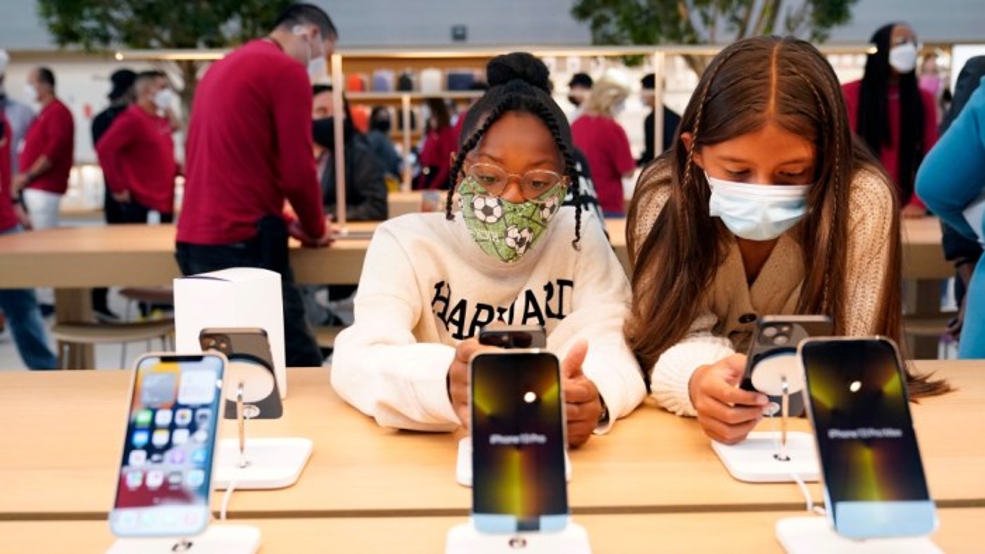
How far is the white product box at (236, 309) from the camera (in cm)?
129.5
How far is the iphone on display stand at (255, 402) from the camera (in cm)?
110.6
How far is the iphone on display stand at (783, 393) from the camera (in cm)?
108.3
